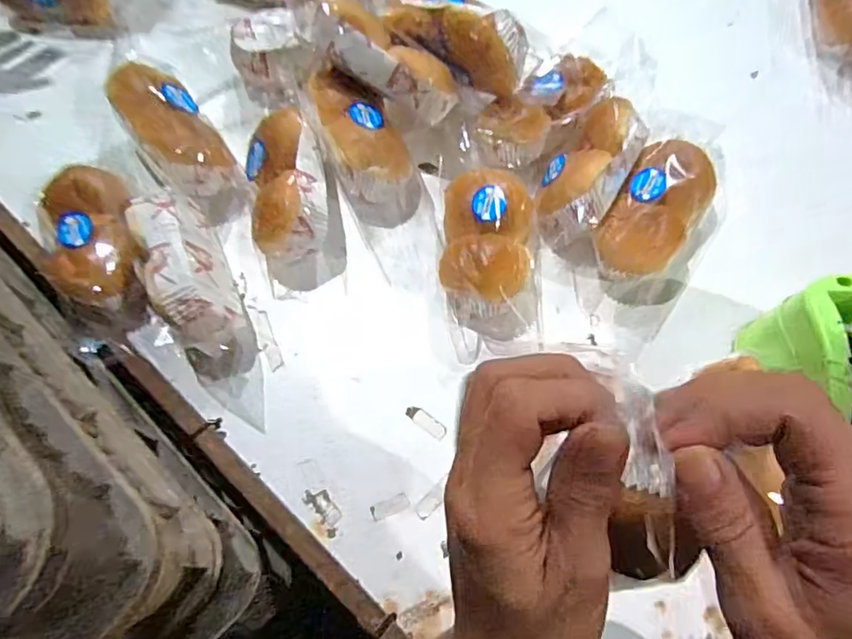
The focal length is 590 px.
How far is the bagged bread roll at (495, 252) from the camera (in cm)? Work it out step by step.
Edges: (471, 169), (475, 358)
True size ≈ 16.1 cm
Size in pixels = √((475 - 471)² + (358 - 169)²) = 189 px
Distance from the camera = focal length × true size / size in pixels = 590 × 16.1 / 189 = 50.3 cm
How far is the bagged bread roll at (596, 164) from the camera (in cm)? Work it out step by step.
Edges: (632, 104), (541, 235)
True size ≈ 14.1 cm
Size in pixels = √((632 - 541)² + (235 - 104)²) = 160 px
Distance from the camera = focal length × true size / size in pixels = 590 × 14.1 / 160 = 52.0 cm
